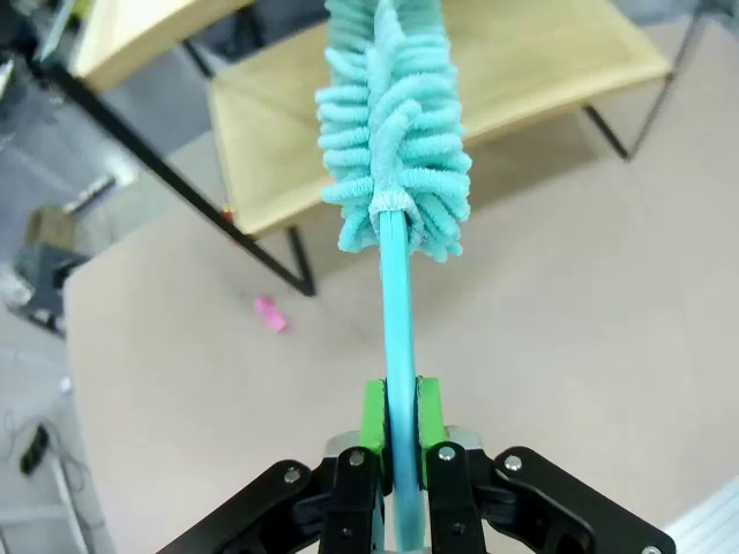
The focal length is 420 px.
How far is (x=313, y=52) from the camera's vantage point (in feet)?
1.132

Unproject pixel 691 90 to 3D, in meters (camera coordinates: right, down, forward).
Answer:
(0.452, -0.277, 0.426)

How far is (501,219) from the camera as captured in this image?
0.431m

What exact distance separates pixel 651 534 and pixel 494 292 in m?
0.356

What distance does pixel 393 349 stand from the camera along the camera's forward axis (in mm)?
138

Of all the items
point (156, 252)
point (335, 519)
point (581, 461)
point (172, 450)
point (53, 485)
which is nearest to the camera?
point (335, 519)

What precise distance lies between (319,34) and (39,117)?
2457mm

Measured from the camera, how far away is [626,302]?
37.8cm

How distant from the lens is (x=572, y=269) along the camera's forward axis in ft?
1.311

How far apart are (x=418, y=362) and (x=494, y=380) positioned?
77mm

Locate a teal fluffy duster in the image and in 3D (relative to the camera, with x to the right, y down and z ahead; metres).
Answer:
(398, 128), at (0.009, -0.054, 0.138)

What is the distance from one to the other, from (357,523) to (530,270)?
1.220ft

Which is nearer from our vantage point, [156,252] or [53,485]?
[156,252]

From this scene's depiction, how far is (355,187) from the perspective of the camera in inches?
5.88

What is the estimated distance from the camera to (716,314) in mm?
349

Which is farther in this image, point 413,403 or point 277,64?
point 277,64

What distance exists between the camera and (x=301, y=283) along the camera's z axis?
1.342 feet

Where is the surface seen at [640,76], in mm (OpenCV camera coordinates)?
(224, -175, 271)
